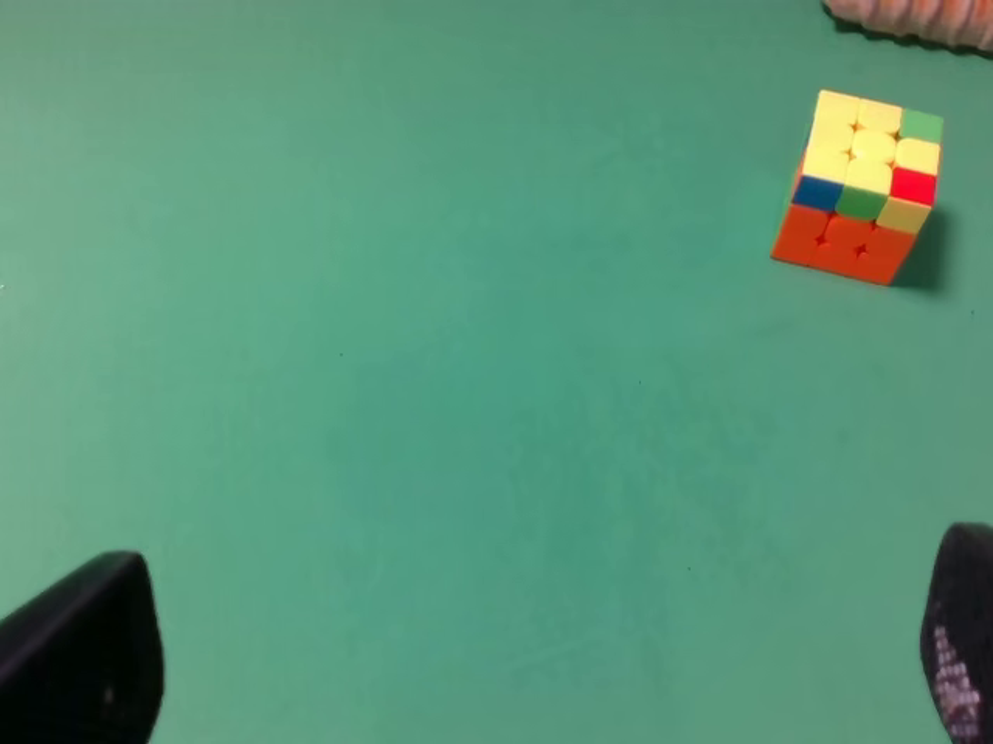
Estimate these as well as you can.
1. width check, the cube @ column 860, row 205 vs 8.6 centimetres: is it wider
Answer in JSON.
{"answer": false}
